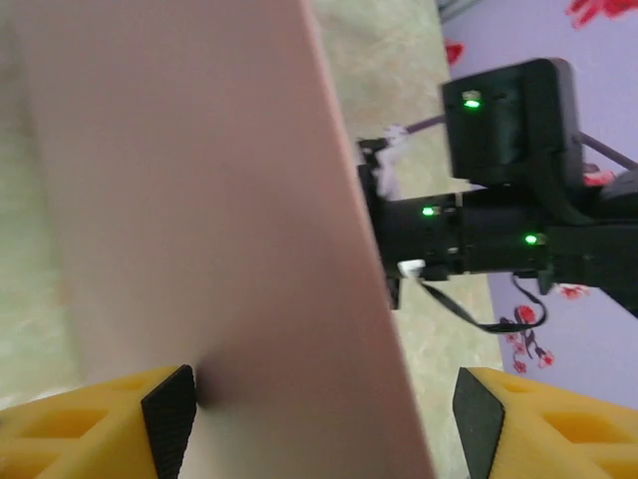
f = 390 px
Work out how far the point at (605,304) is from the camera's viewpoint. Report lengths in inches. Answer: Somewhere near 22.0 in.
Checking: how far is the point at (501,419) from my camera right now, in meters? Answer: About 0.071 m from the camera.
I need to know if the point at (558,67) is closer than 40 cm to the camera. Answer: Yes.
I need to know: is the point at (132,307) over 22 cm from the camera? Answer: No.
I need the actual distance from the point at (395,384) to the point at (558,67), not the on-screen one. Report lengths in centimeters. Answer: About 20.9 cm.
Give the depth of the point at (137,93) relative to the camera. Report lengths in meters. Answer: The point at (137,93) sits about 0.113 m away.
